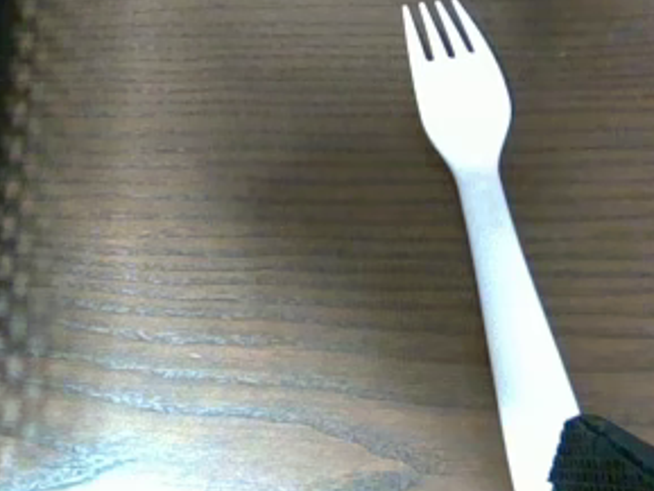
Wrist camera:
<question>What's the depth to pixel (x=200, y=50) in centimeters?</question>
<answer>22.8</answer>
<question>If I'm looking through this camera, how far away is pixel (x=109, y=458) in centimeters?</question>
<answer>20.9</answer>
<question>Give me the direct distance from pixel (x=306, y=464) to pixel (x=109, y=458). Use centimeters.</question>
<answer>5.6</answer>
